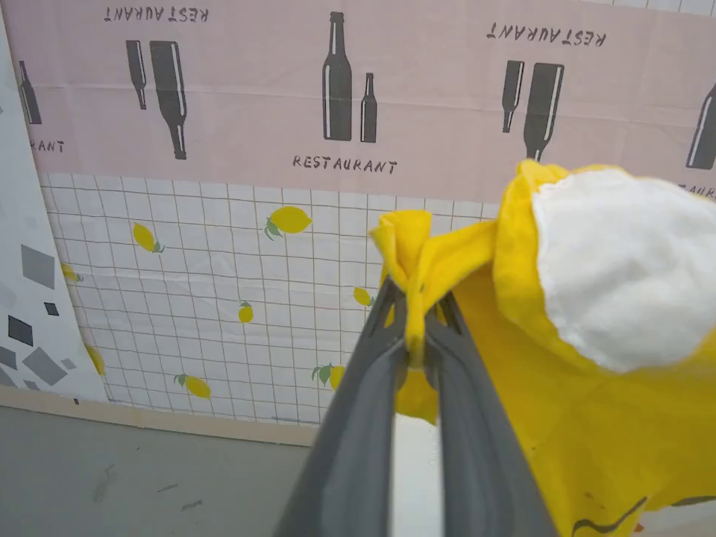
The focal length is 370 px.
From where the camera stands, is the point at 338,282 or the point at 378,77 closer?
the point at 378,77

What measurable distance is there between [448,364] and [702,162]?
734 mm

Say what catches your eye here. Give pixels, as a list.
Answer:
- garment [672,418]

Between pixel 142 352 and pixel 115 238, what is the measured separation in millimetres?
269

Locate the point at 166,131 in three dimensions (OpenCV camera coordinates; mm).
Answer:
(-322, -233, 641)

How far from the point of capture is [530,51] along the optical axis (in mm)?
503

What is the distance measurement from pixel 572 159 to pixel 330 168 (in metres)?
0.404

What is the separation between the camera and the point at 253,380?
0.842 m

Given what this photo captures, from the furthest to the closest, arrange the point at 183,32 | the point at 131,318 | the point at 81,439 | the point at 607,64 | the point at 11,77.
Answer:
the point at 81,439 → the point at 131,318 → the point at 11,77 → the point at 183,32 → the point at 607,64

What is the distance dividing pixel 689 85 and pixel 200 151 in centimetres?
80.0

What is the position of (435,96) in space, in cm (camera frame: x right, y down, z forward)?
(12.2, -27.1, 55.0)

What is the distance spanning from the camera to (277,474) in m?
0.850

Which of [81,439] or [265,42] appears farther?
[81,439]

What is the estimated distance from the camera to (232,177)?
25.78 inches

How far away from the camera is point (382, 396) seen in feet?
0.224

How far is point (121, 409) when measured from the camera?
0.951 meters

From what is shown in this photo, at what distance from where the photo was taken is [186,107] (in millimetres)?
617

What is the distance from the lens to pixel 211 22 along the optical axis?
21.90 inches
